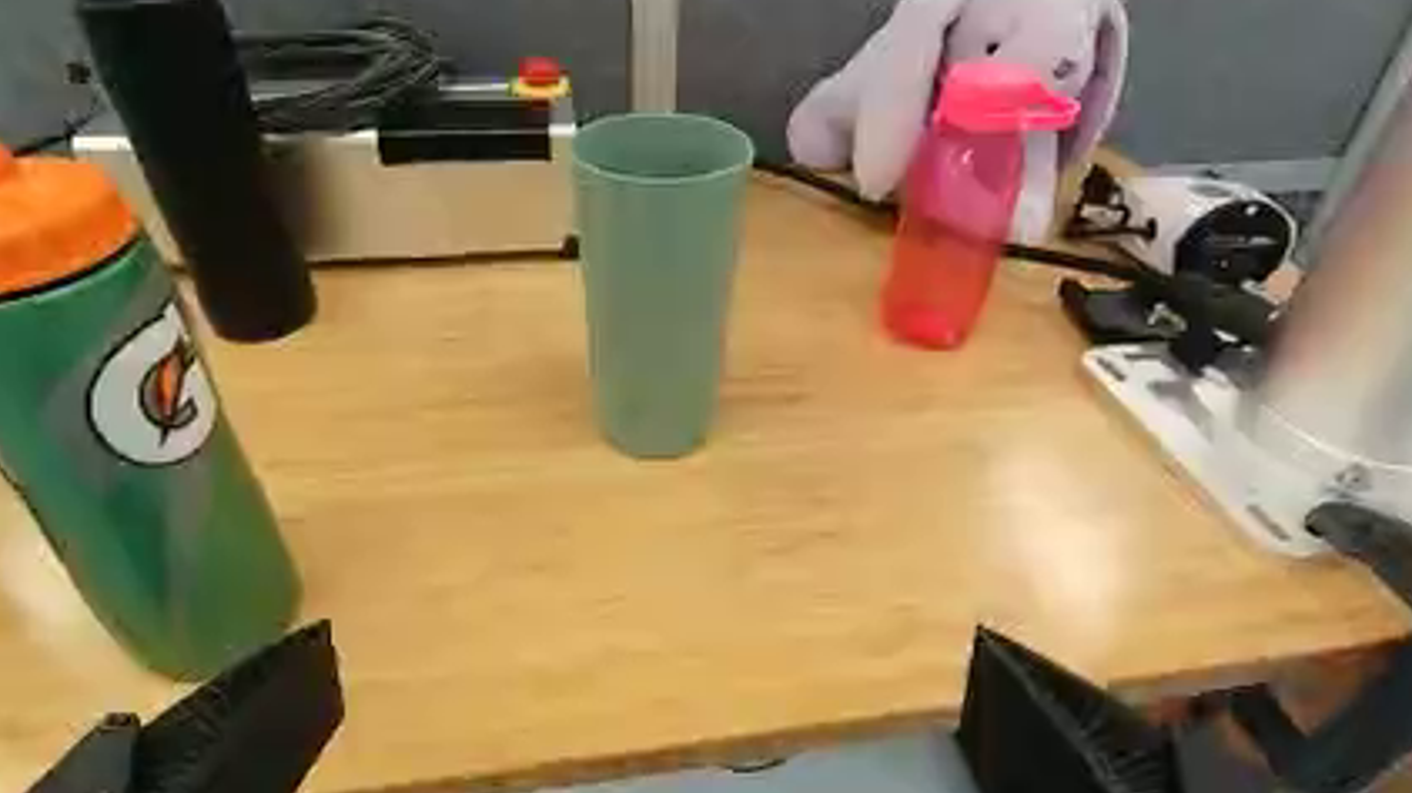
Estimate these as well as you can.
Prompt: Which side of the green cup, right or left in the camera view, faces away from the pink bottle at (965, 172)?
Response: left

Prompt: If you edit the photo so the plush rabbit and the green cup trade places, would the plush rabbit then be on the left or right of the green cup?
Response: left

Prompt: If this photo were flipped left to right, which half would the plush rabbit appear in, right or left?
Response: left

